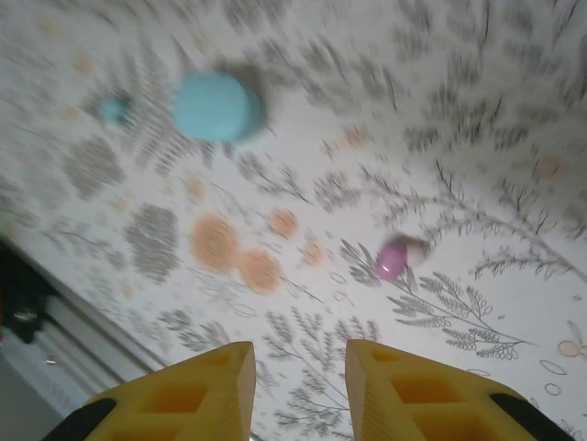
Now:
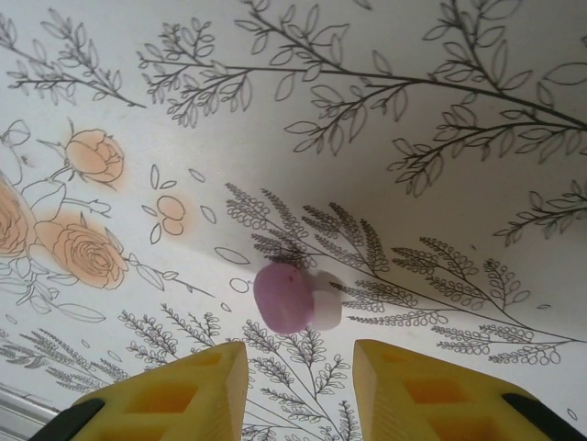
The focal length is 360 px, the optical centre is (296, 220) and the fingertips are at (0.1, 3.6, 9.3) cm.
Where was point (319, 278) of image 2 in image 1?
[382, 293]
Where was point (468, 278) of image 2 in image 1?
[459, 297]
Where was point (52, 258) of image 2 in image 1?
[241, 275]
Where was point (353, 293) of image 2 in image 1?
[399, 304]
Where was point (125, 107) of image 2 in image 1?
[303, 203]
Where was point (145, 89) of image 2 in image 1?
[314, 196]
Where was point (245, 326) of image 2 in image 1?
[337, 324]
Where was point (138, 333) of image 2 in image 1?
[272, 327]
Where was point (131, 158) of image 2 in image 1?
[300, 225]
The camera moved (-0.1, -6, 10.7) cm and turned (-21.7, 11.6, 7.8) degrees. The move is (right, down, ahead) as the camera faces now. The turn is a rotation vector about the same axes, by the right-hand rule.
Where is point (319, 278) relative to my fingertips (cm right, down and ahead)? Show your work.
Match in image 1: (382, 293)
Lens distortion: small
Corrected for the turn = (382, 293) rotated by (21.7, -11.6, -7.8) degrees = (306, 148)
Shift in y = 148 - 278 = -130 px
Pixels from centre = 148 - 220 = -72 px
Depth = (focal length * move down - pixels from centre * move ahead) / shift = (360 * (-6) - (-72) * 10.7) / (-130) = (-2160 - (-770.4)) / (-130) = -1389.6 / (-130) = 10.7 cm
Right of the camera = (x - centre x) * depth / focal length = (319 - 296) * 10.7 / 360 = 0.7 cm
Down from the camera = (y - centre y) * depth / focal length = (278 - 220) * 10.7 / 360 = 1.7 cm
From the fingertips = (right, down, depth) - fingertips = (0.7, 1.7, 10.7) - (0.1, 3.6, 9.3) = (0.6, -1.9, 1.4) cm
Between the fingers? no
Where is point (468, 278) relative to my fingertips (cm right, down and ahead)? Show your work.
Match in image 1: (459, 297)
Lens distortion: small
Corrected for the turn = (459, 297) rotated by (21.7, -11.6, -7.8) degrees = (376, 142)
Shift in y = 142 - 278 = -136 px
Pixels from centre = 142 - 220 = -78 px
Depth = (focal length * move down - pixels from centre * move ahead) / shift = (360 * (-6) - (-78) * 10.7) / (-136) = (-2160 - (-834.6)) / (-136) = -1325.4 / (-136) = 9.7 cm
Right of the camera = (x - centre x) * depth / focal length = (468 - 296) * 9.7 / 360 = 4.6 cm
Down from the camera = (y - centre y) * depth / focal length = (278 - 220) * 9.7 / 360 = 1.6 cm
From the fingertips = (right, down, depth) - fingertips = (4.6, 1.6, 9.7) - (0.1, 3.6, 9.3) = (4.5, -2.0, 0.4) cm
Between the fingers? maybe
